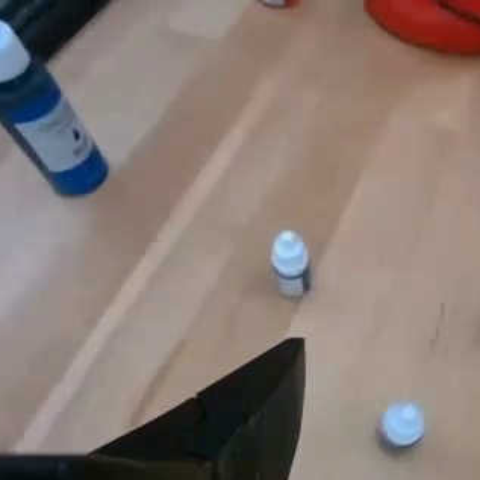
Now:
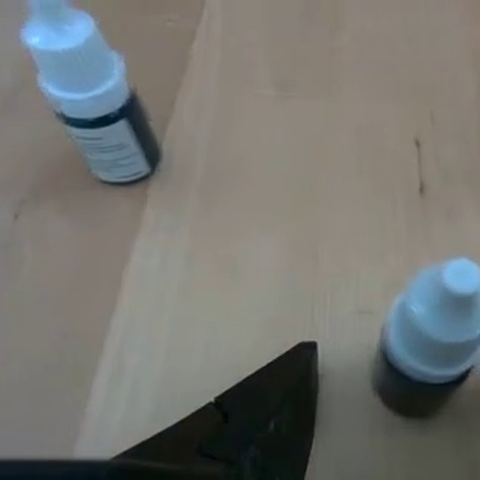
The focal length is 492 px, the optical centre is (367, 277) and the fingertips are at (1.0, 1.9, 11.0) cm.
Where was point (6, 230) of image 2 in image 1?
[234, 309]
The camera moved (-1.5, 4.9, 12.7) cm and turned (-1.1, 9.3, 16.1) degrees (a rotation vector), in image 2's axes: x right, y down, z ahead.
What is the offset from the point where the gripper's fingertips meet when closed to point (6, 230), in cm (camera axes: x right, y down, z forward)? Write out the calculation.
Same point in image 1: (234, 309)
Lens distortion: small
Without the rotation = (234, 309) rotated by (1.1, -9.3, -16.1) degrees = (159, 350)
Shift in x = 159 − 6 = 153 px
Pixels from centre = 159 − 367 = -208 px
Depth = (focal length × move right − pixels from centre × move ahead) / shift = (492 × (-1.5) − (-208) × 12.7) / 153 = (-738 − (-2641.6)) / 153 = 1903.6 / 153 = 12.4 cm
Right of the camera = (x − centre x) × depth / focal length = (6 − 367) × 12.4 / 492 = -9.1 cm
Down from the camera = (y − centre y) × depth / focal length = (230 − 277) × 12.4 / 492 = -1.2 cm
From the fingertips = (right, down, depth) − fingertips = (-9.1, -1.2, 12.4) − (1.0, 1.9, 11.0) = (-10.1, -3.1, 1.4) cm
Between the fingers? no
